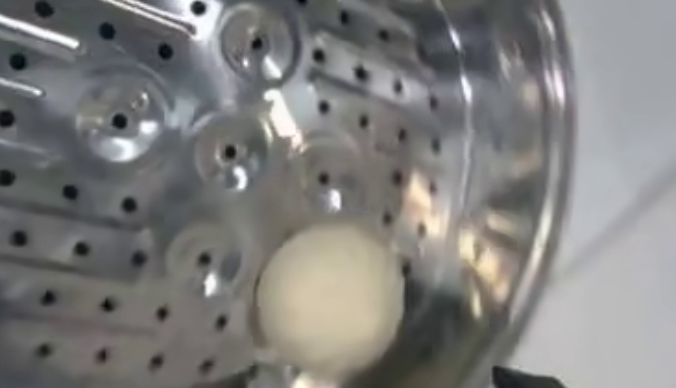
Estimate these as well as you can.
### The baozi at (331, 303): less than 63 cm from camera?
Yep

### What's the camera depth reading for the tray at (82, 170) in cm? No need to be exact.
26

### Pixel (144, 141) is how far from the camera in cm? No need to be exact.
27

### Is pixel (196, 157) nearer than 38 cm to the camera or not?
Yep

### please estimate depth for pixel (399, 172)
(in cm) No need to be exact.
33

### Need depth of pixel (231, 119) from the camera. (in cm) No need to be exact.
29

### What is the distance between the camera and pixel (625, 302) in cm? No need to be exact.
55

